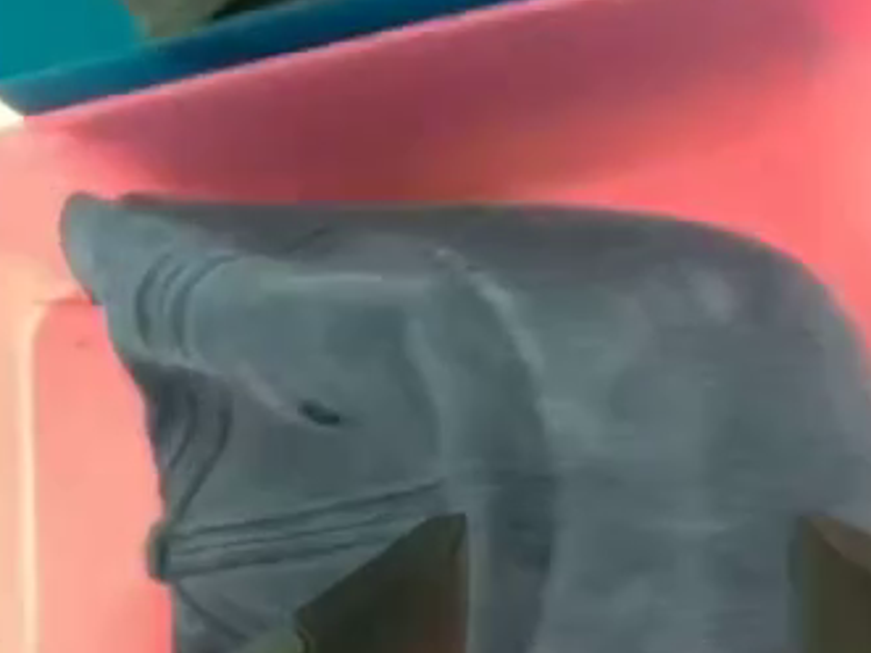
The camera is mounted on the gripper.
L/R offset to the blue denim hat @ column 527, row 506: 1.6 cm to the left
the blue denim hat @ column 527, row 506 camera distance: 17.1 cm
